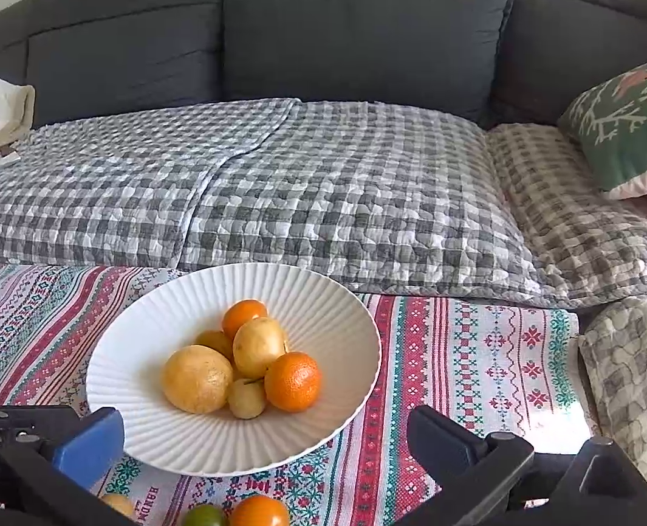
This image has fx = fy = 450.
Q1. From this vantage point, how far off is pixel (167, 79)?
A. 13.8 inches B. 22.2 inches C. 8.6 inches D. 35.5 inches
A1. D. 35.5 inches

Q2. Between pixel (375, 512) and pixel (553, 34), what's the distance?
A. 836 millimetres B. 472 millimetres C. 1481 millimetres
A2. A. 836 millimetres

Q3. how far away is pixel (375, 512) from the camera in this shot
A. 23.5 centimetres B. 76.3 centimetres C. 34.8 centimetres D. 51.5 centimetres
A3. A. 23.5 centimetres

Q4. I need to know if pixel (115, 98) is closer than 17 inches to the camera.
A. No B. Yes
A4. A. No

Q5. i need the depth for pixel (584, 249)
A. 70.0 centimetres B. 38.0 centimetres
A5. B. 38.0 centimetres

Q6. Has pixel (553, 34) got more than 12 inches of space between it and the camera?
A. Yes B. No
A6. A. Yes

